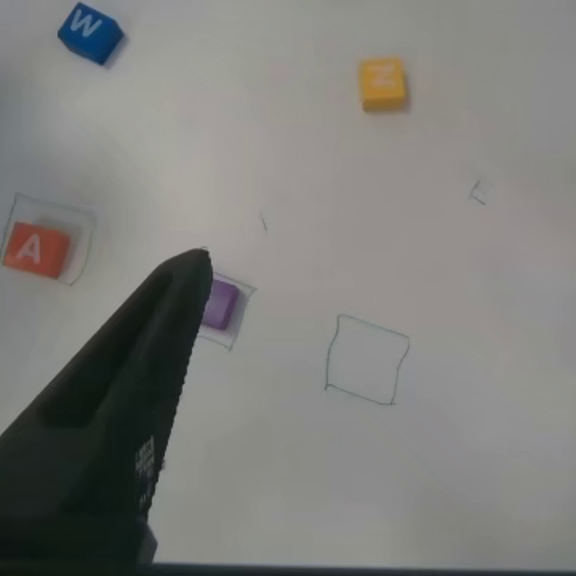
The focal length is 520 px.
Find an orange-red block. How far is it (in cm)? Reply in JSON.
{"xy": [39, 245], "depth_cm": 32.8}
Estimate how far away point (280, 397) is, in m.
0.336
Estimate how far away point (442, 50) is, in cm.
37.5
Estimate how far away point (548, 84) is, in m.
0.375
